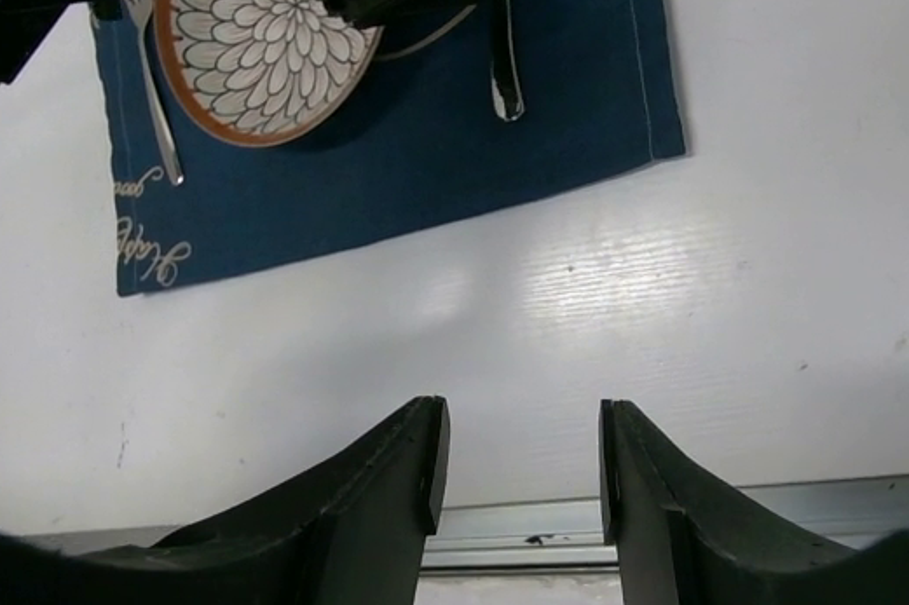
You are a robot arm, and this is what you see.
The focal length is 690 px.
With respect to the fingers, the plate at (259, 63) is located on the left.
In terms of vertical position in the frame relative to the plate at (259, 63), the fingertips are further down.
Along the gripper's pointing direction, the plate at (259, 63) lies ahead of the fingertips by 370 millimetres.
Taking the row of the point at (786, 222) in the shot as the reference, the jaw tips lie below it.
